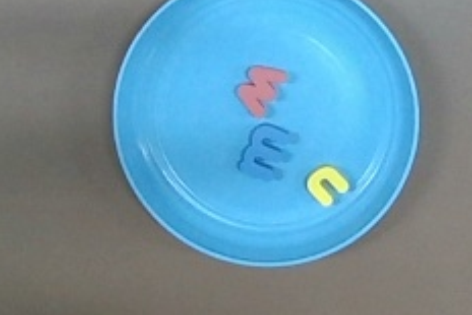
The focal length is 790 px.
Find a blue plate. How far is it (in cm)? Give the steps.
Location: (267, 102)
Opposite edges: (114, 117), (418, 117)
Size in pixels = 418 - 114 = 304 px
Physical size ~ 19.8 cm
Distance from the camera = focal length * physical size / size in pixels = 790 * 19.8 / 304 = 51.5 cm
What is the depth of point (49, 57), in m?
0.530
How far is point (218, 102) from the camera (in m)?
0.526
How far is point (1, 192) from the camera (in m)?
0.543
